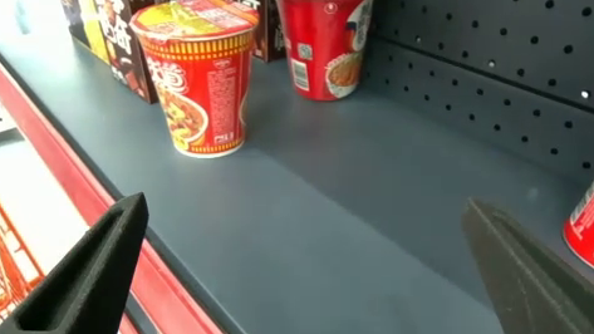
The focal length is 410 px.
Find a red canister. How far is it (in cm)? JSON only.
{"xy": [325, 19], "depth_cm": 36.8}
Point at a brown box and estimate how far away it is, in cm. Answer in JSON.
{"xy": [117, 40], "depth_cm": 41.8}
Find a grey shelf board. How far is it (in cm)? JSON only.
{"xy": [307, 235], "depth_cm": 27.6}
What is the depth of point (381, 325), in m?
0.228
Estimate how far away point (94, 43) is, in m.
0.481
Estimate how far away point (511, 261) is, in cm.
9.7
